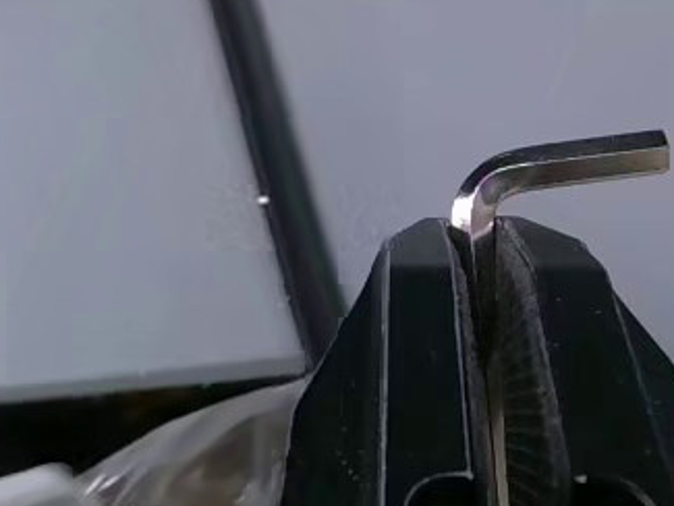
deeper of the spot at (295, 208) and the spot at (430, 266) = spot at (295, 208)
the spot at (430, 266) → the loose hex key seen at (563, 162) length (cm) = 2.9
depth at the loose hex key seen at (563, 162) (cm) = 9.8
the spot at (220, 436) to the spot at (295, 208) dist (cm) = 37.3
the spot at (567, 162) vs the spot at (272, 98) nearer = spot at (567, 162)
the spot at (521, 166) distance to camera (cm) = 9.9
